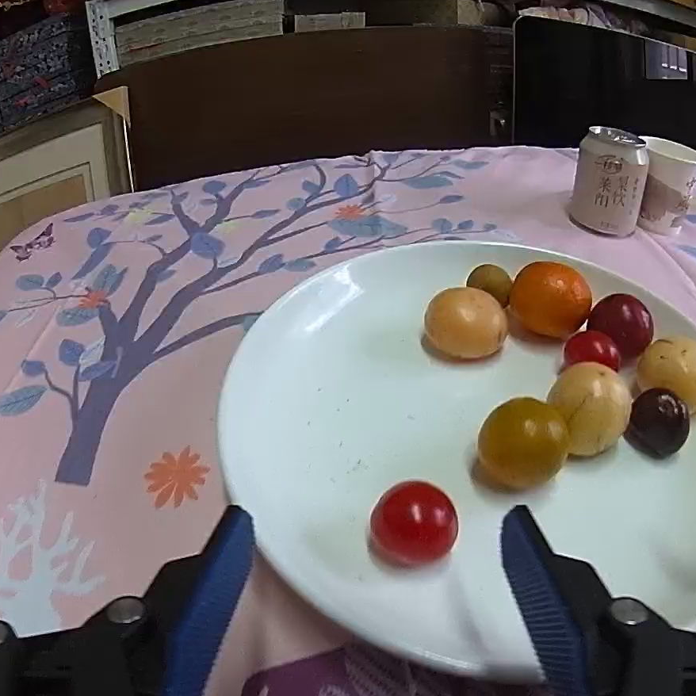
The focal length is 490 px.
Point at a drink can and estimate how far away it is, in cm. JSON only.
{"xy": [609, 185], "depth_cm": 35.3}
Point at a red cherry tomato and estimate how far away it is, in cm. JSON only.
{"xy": [411, 522], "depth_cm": 16.0}
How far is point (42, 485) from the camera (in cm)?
20.7
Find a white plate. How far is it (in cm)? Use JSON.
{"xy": [336, 407], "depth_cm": 23.2}
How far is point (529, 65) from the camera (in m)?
0.839
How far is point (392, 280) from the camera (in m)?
0.287
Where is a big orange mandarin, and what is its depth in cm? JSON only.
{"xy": [552, 300], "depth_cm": 24.8}
